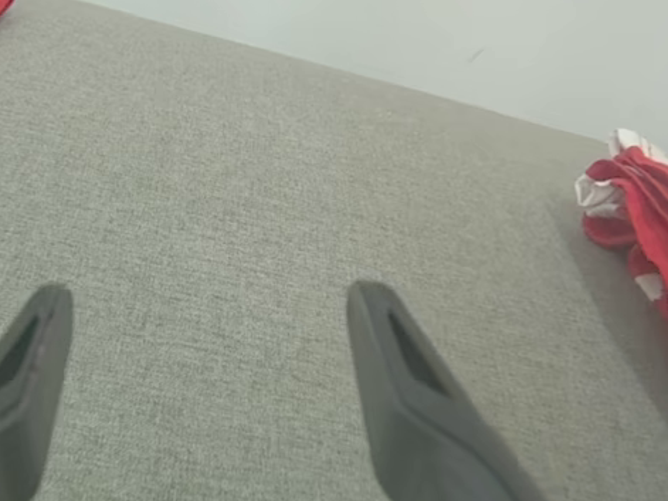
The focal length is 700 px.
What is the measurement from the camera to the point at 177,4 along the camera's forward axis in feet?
2.127

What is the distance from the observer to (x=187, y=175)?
0.300m

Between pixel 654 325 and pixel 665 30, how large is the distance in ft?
1.616

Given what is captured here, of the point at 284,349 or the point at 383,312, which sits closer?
the point at 383,312

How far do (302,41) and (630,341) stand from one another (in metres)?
0.465

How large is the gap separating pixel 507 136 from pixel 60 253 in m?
0.331

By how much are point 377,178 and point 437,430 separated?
27.8 centimetres

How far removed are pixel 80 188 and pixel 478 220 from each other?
7.51 inches

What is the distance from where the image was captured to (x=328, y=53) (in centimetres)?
69.0

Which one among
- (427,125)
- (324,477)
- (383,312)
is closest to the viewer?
(383,312)

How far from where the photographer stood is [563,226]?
379 mm

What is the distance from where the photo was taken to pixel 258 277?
0.262m

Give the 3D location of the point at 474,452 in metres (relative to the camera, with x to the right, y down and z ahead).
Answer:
(0.015, 0.022, 0.079)

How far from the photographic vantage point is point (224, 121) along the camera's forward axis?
0.353m

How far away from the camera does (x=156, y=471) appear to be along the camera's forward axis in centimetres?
19.1

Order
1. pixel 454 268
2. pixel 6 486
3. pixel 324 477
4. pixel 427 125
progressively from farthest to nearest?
pixel 427 125
pixel 454 268
pixel 324 477
pixel 6 486

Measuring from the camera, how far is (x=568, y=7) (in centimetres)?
70.1

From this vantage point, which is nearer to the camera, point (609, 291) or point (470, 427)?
point (470, 427)

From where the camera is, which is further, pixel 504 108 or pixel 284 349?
pixel 504 108

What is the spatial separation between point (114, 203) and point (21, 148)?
0.168 ft

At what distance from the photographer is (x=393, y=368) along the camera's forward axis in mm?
91

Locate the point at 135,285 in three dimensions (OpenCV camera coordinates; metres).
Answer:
(-0.070, 0.013, 0.238)

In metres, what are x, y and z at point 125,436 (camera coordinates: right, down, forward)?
(-0.061, 0.056, 0.195)
